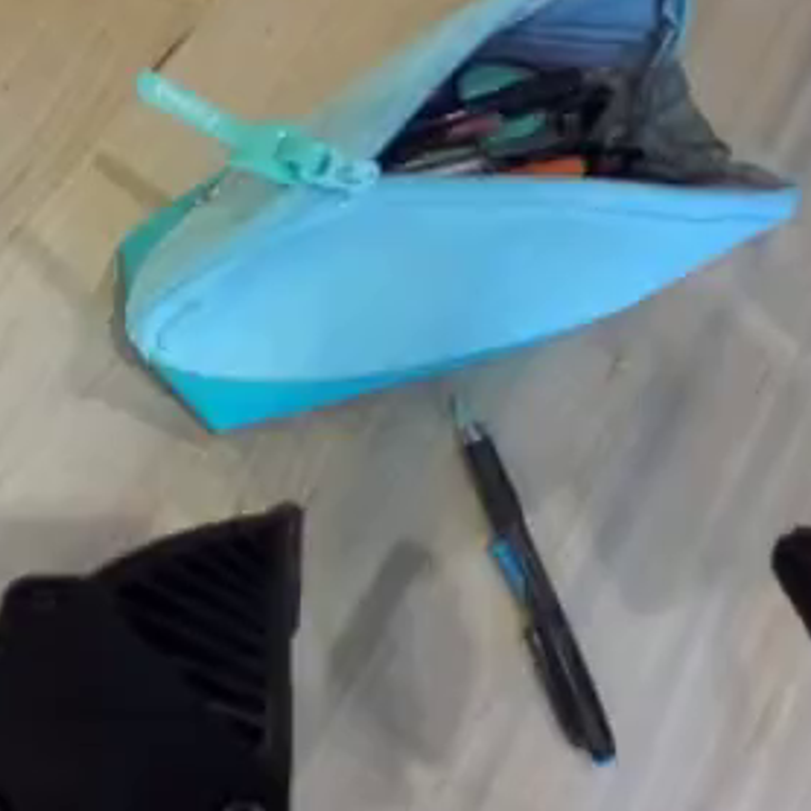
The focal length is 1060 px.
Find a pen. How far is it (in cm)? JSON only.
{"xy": [567, 684], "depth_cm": 38.9}
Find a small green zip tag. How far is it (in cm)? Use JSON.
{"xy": [275, 150], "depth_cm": 29.2}
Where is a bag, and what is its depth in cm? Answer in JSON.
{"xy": [334, 275], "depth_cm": 31.7}
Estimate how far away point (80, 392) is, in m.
0.36
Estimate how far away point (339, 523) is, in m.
0.38
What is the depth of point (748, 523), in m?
0.44
